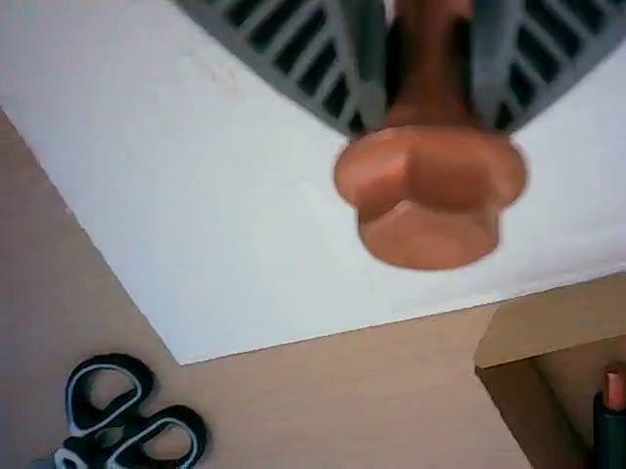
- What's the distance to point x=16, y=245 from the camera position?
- 28.4 cm.
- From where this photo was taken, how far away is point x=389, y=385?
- 28.0 cm.
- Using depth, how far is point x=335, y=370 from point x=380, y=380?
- 3.0 cm.
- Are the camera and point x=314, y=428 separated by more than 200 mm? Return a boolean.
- True
